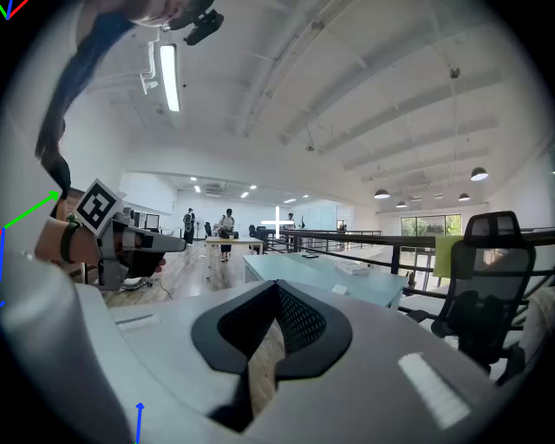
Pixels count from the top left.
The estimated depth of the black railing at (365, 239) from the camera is 102 cm.
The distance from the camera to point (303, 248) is 183 cm.
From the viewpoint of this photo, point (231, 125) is 269 cm away.
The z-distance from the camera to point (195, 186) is 529 cm.
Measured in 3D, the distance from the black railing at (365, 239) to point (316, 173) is 355 cm.
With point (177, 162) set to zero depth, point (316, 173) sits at 171 cm.
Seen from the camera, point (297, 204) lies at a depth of 544 cm.
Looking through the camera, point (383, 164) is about 379 cm away.
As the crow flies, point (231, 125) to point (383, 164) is 509 cm.
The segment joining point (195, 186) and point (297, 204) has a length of 466 cm.
